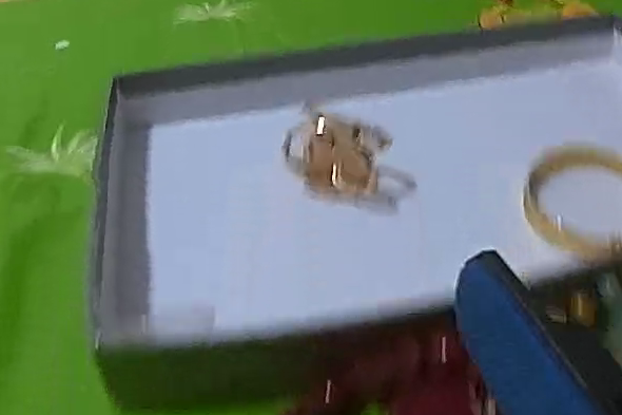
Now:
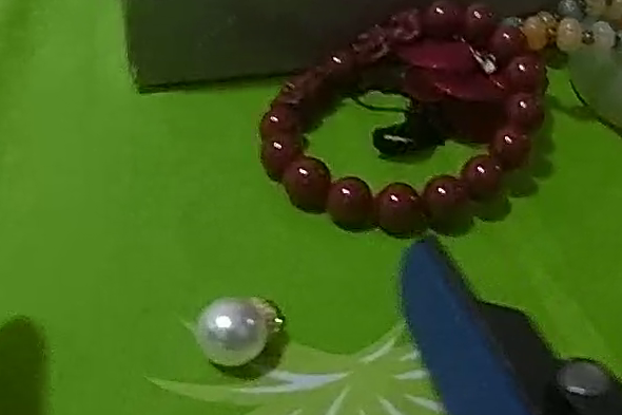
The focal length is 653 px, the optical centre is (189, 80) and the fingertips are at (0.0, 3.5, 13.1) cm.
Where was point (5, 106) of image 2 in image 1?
out of view
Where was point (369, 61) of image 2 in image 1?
[362, 394]
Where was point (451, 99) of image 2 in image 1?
out of view
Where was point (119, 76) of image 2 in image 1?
[100, 396]
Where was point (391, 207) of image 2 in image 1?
out of view
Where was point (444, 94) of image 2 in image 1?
out of view
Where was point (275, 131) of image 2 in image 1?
out of view
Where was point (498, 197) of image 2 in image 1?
out of view
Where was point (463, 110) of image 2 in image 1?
out of view
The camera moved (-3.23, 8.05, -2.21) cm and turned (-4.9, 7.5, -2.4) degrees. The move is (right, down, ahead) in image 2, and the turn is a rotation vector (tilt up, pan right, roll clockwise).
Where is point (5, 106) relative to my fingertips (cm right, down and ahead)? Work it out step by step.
Same point in image 1: out of view, so can't triangulate
Estimated depth: about 19.4 cm
Right of the camera = (x - centre x) * depth / focal length = (5 - 189) * 19.4 / 653 = -5.5 cm
Down from the camera = (y - centre y) * depth / focal length = (106 - 80) * 19.4 / 653 = 0.8 cm
From the fingertips = (right, down, depth) - fingertips = (-5.5, 0.8, 19.4) - (0.0, 3.5, 13.1) = (-5.5, -2.7, 6.3) cm
Between the fingers? no
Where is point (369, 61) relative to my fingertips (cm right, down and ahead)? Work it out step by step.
Same point in image 1: (362, 394)
Lens distortion: too large to triangulate
Estimated depth: about 19.5 cm
Right of the camera = (x - centre x) * depth / focal length = (369 - 189) * 19.5 / 653 = 5.4 cm
Down from the camera = (y - centre y) * depth / focal length = (61 - 80) * 19.5 / 653 = -0.6 cm
From the fingertips = (right, down, depth) - fingertips = (5.4, -0.6, 19.5) - (0.0, 3.5, 13.1) = (5.4, -4.1, 6.4) cm
Between the fingers? no
